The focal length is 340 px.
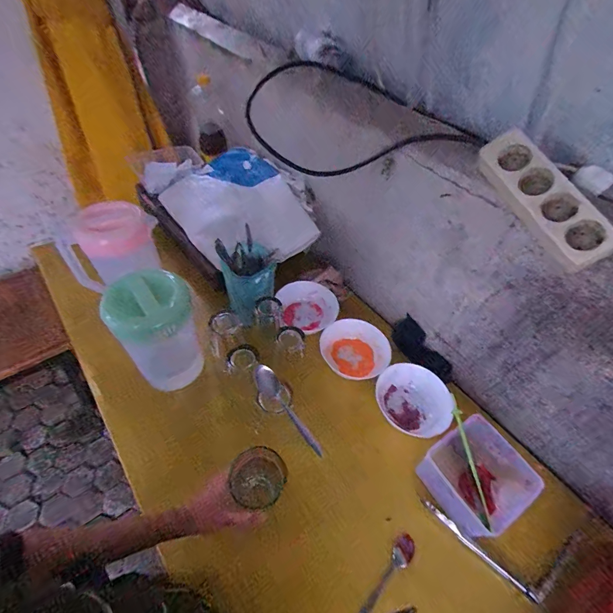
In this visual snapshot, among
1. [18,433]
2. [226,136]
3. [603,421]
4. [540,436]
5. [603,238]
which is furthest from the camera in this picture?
[18,433]

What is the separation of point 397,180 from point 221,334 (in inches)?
16.88

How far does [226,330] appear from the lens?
0.630 m

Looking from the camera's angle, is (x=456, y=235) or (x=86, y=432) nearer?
(x=456, y=235)

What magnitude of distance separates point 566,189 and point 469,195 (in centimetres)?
12.8

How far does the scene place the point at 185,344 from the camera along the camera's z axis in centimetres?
60.7

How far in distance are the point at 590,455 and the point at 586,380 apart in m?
0.145

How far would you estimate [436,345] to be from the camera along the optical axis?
70.9 cm

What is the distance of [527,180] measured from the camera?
0.431m

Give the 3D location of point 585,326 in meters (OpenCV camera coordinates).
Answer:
(0.390, 0.028, 0.470)

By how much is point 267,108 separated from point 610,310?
713 mm

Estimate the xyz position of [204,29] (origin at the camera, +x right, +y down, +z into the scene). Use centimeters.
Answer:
(-26.6, -71.9, 87.2)

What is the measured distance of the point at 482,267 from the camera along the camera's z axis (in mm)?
551

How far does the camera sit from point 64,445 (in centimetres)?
123.7

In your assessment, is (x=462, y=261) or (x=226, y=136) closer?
(x=462, y=261)

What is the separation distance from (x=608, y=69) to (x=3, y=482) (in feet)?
6.081

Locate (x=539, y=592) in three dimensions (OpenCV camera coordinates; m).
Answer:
(0.340, 0.417, 0.489)

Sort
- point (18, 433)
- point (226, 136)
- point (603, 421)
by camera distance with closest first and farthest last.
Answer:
point (603, 421), point (226, 136), point (18, 433)

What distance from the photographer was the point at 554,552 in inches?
20.84

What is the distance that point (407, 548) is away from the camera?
51.1 centimetres

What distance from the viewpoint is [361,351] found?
740mm

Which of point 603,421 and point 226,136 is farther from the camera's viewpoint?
point 226,136

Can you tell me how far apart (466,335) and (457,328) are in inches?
0.82
